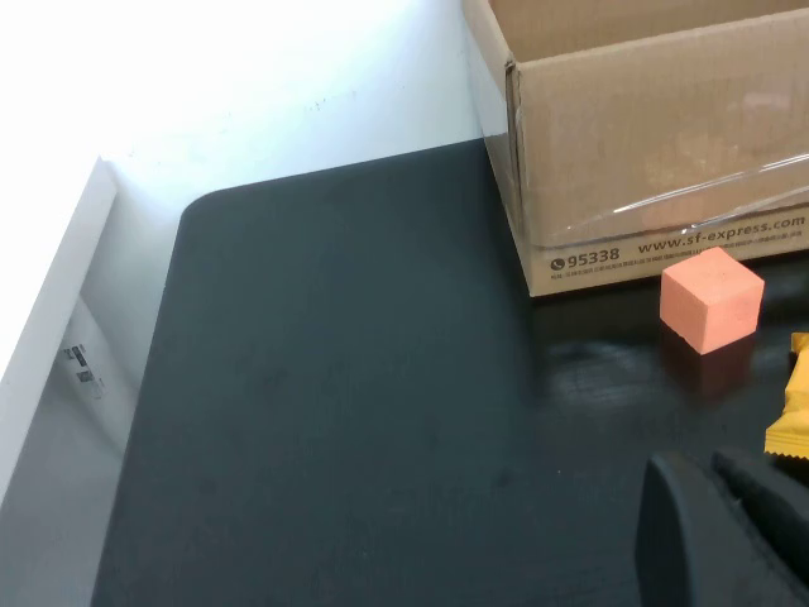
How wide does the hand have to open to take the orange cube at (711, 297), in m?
0.05 m
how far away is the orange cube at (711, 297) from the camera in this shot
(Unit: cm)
40 cm
